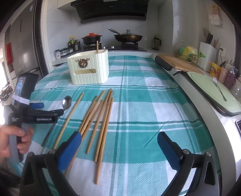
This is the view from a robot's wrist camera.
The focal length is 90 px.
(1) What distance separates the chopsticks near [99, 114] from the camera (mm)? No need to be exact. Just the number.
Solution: 239
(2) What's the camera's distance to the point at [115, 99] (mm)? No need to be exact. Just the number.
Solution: 288
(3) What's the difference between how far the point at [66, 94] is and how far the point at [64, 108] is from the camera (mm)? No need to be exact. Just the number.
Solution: 61
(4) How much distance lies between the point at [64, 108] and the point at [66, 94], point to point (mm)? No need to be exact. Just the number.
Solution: 83
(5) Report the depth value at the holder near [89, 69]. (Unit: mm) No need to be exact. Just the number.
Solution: 330
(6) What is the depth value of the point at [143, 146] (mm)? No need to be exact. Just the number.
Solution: 169
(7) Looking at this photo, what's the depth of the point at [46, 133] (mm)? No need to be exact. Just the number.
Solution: 182
